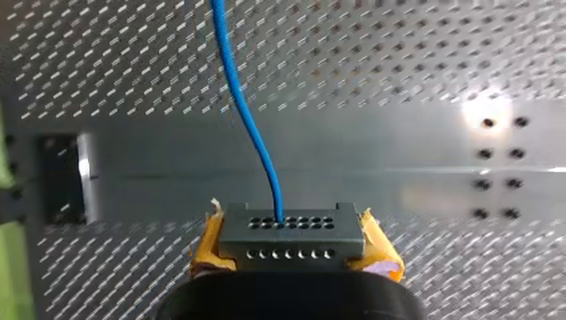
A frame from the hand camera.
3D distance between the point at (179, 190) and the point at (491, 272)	33.9 centimeters.
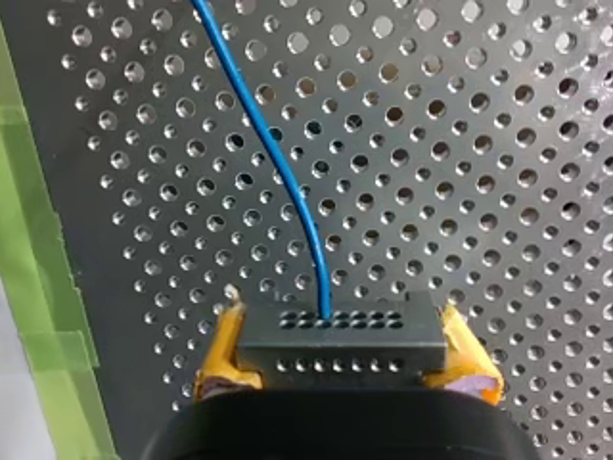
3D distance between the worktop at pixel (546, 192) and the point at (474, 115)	5.7 centimeters.
